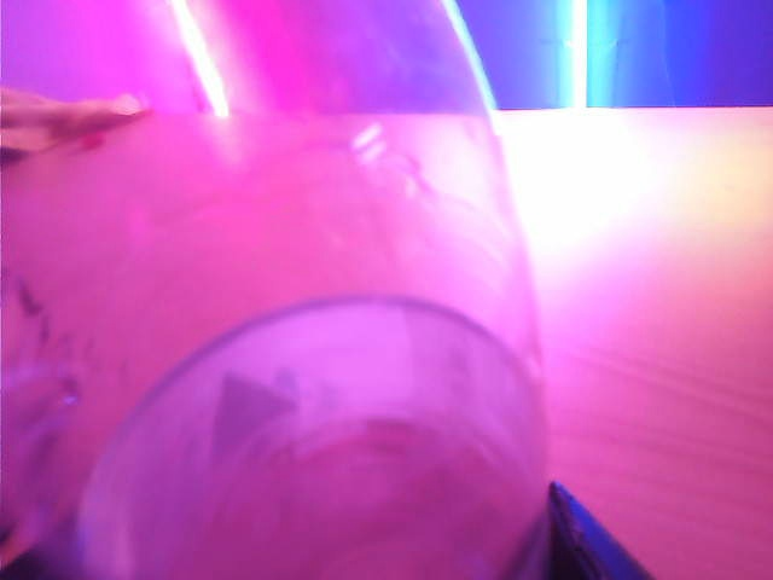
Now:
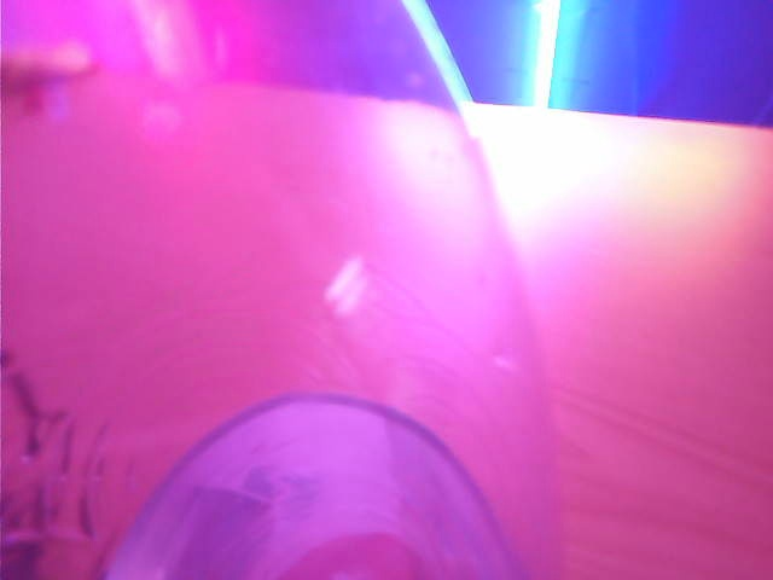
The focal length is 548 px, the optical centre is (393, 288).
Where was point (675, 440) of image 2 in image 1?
[625, 364]
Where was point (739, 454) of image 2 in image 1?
[688, 374]
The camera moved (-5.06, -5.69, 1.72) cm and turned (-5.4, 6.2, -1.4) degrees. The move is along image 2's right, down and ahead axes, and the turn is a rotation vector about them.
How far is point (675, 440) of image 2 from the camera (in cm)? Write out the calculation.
In image 1: (625, 364)
Lens distortion: small
Corrected for the turn = (625, 364) rotated by (5.4, -6.2, 1.4) degrees = (555, 315)
Disparity in y = 315 − 440 = -125 px
Pixels from centre = 315 − 288 = 27 px
Depth = (focal length × move down − pixels from centre × move ahead) ÷ disparity = (548 × (-5.69) − 27 × 1.72) ÷ (-125) = (-3118.12 − 46.44) ÷ (-125) = -3164.56 ÷ (-125) = 25.3 cm
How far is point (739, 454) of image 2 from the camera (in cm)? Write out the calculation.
In image 1: (688, 374)
Lens distortion: small
Corrected for the turn = (688, 374) rotated by (5.4, -6.2, 1.4) degrees = (611, 325)
Disparity in y = 325 − 454 = -129 px
Pixels from centre = 325 − 288 = 37 px
Depth = (focal length × move down − pixels from centre × move ahead) ÷ disparity = (548 × (-5.69) − 37 × 1.72) ÷ (-129) = (-3118.12 − 63.64) ÷ (-129) = -3181.76 ÷ (-129) = 24.7 cm
